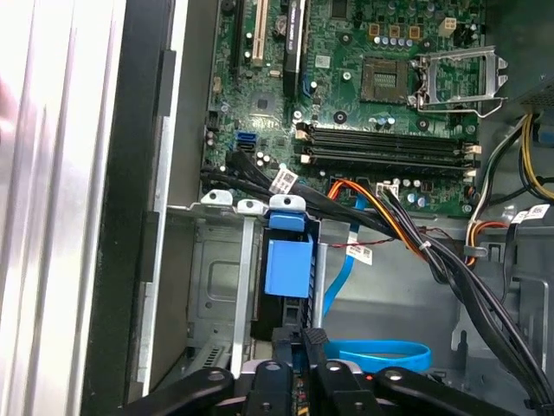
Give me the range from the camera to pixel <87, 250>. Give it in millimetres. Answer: 332 mm
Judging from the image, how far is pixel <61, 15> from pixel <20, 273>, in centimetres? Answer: 26.3 cm
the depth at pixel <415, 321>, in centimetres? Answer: 31.8 cm
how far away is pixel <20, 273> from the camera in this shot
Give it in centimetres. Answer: 33.1 cm
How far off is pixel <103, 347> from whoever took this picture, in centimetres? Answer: 14.7 cm
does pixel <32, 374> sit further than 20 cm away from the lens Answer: yes
